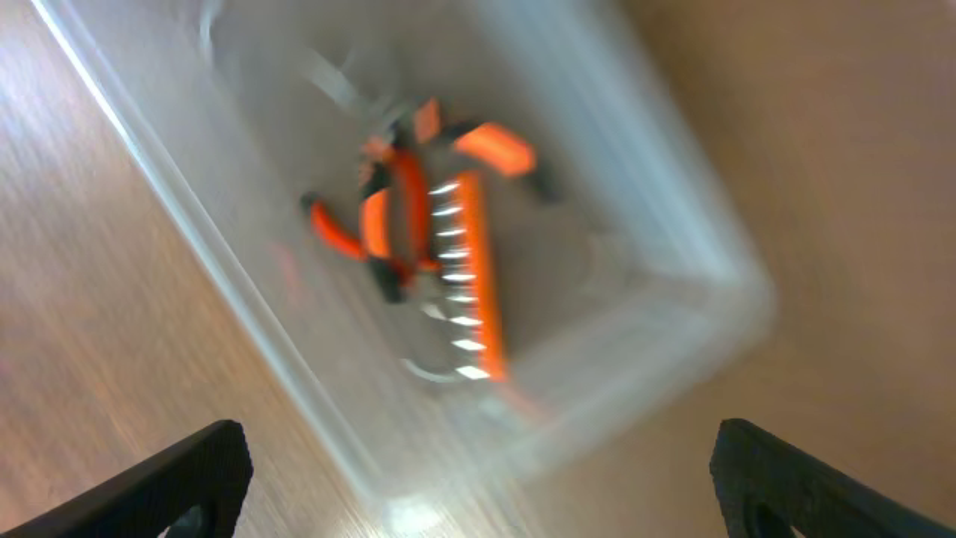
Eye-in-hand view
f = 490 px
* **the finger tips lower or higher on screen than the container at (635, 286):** lower
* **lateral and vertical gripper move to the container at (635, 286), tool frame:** right: 9.7 centimetres, down: 6.1 centimetres
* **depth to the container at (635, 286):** 29.3 centimetres
